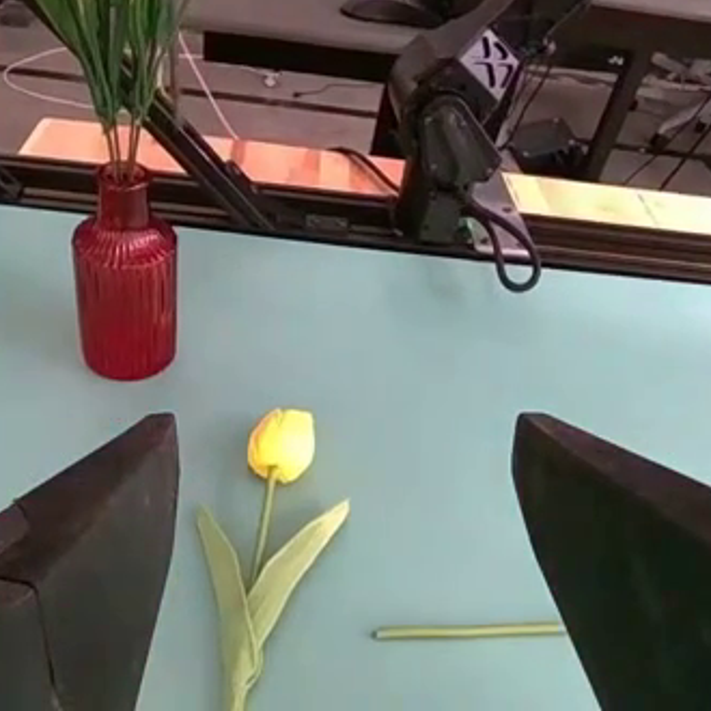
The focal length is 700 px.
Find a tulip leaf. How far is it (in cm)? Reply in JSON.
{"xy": [285, 569], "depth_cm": 32.6}
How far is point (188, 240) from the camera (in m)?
0.55
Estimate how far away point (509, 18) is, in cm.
46.3
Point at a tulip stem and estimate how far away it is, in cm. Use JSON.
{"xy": [266, 518], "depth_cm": 36.0}
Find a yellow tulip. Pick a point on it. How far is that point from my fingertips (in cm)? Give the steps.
Where the fingertips would meet: pixel (362, 442), depth: about 10.9 cm
Yellow tulip: pixel (285, 431), depth: about 37.2 cm
Forward = object depth - fingertip depth = 37.2 - 10.9 = 26.3 cm
Right of the fingertips: about -1.5 cm
Down from the fingertips: about 3.9 cm
Distance = sqrt(forward^2 + right^2 + down^2) = sqrt(26.3^2 + (-1.5)^2 + 3.9^2) = 26.6 cm
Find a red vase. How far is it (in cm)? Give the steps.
Position in the image: (121, 238)
Edges: (76, 272), (175, 272)
Span in the image = 175 - 76 = 99 px
Real span: about 5.4 cm
Depth = focal length * real span / span in the image = 700 * 5.4 / 99 = 38.2 cm
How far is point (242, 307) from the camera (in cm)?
49.5
